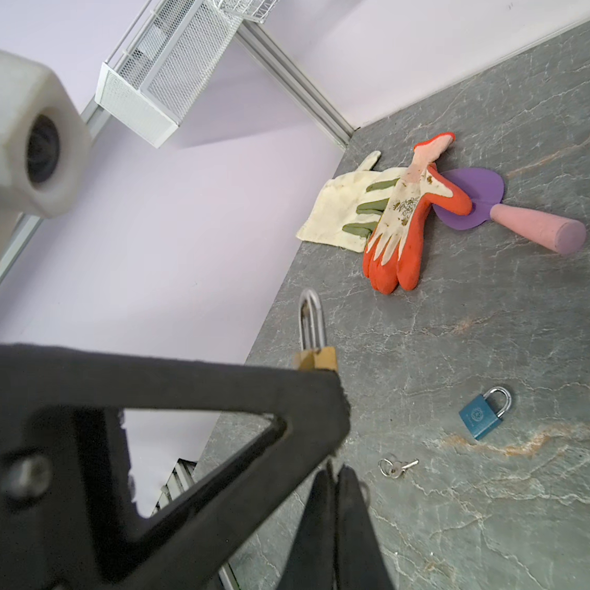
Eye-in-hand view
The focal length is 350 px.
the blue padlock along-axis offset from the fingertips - 142 millimetres
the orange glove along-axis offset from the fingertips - 372 millimetres
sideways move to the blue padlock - Right by 120 millimetres
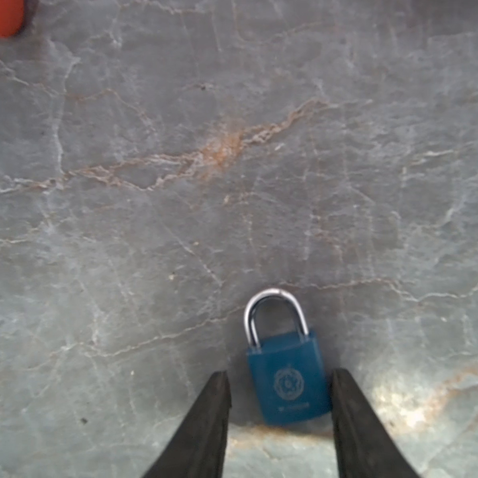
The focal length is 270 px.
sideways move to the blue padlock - Right by 4 millimetres
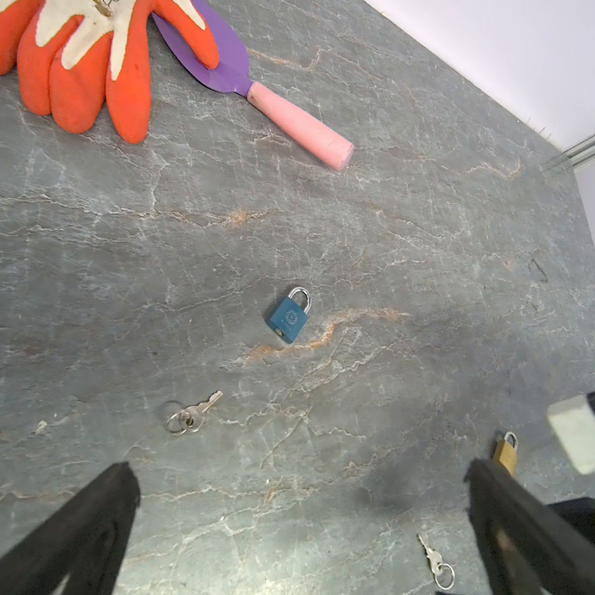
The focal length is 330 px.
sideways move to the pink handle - Right by 23 millimetres
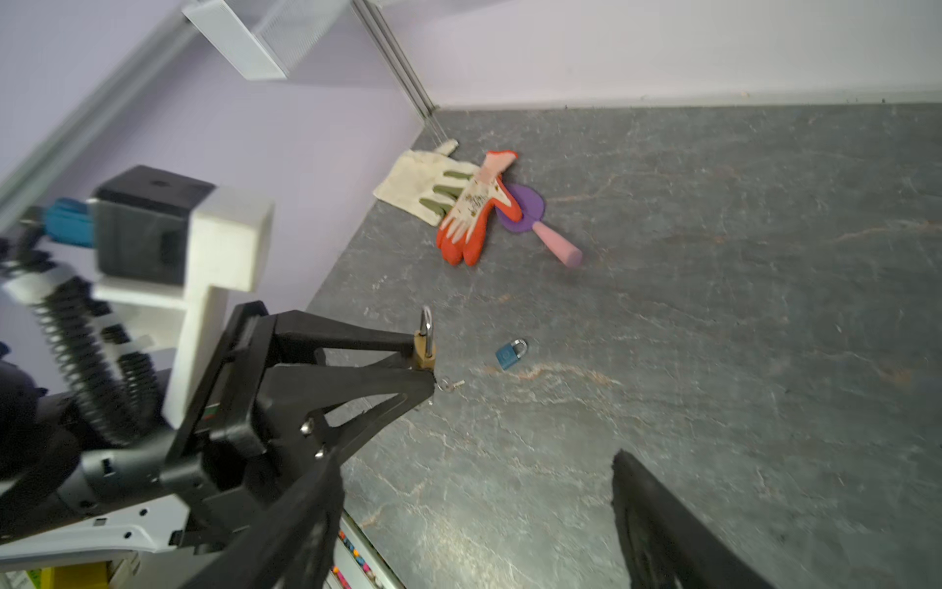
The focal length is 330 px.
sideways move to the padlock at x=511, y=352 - Right by 51 millimetres
